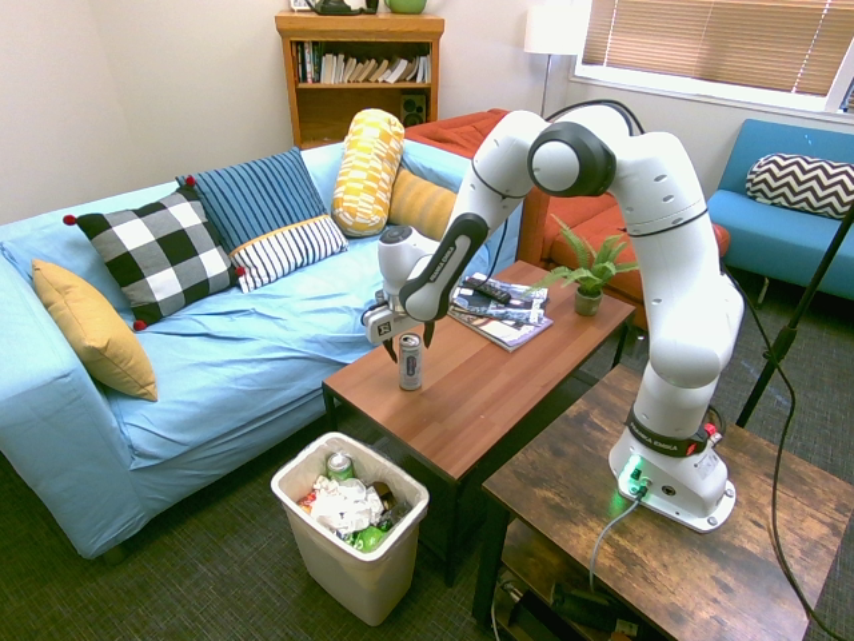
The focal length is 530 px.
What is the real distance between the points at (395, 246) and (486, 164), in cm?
26.9
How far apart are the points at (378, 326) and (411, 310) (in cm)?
17.8
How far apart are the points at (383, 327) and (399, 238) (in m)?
0.224
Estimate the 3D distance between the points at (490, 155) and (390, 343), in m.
0.532
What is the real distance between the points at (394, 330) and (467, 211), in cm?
39.4
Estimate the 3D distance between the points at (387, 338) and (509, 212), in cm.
44.3
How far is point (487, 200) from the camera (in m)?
0.877
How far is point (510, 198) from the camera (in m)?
0.866
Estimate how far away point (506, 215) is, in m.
0.903
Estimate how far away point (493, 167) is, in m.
0.837
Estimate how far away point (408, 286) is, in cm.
99.3
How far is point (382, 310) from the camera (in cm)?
115.9
